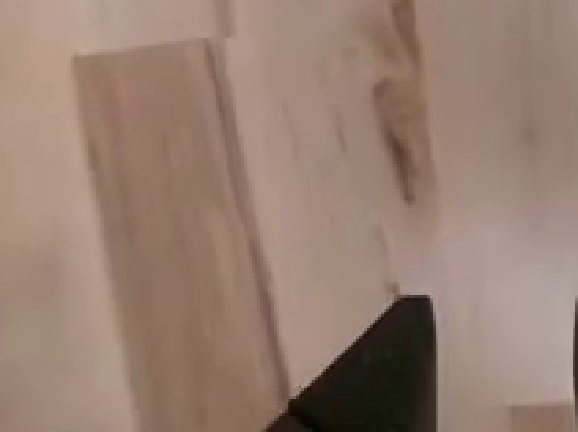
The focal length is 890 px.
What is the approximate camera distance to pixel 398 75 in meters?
0.215

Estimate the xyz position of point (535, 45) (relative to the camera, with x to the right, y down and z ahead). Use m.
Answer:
(0.059, -0.041, 0.206)

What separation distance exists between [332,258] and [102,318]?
6.4 centimetres

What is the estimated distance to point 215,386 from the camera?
0.241 m

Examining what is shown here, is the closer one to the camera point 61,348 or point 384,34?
point 384,34

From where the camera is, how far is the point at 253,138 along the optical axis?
8.92 inches

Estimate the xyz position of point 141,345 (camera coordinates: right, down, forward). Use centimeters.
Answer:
(-3.8, 3.4, 24.4)

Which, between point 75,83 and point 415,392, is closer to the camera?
point 415,392

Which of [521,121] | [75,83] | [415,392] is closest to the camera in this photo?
[415,392]

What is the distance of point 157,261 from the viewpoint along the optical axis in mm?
239

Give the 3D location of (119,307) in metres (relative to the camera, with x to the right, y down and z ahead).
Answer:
(-0.043, 0.024, 0.243)

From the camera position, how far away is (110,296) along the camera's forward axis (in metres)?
0.243

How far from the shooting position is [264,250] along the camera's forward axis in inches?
9.10

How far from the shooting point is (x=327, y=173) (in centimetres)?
22.4

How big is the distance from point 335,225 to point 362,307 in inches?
0.87

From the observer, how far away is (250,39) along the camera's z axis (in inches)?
8.75

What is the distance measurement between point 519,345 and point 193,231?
8.8 centimetres

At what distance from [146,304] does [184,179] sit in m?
0.035

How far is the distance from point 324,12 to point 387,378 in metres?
0.151

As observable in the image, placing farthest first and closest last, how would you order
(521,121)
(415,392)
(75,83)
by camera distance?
(75,83)
(521,121)
(415,392)

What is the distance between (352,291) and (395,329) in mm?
136

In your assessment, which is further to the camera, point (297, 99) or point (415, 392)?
point (297, 99)

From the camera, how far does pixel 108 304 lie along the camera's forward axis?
24.4 cm
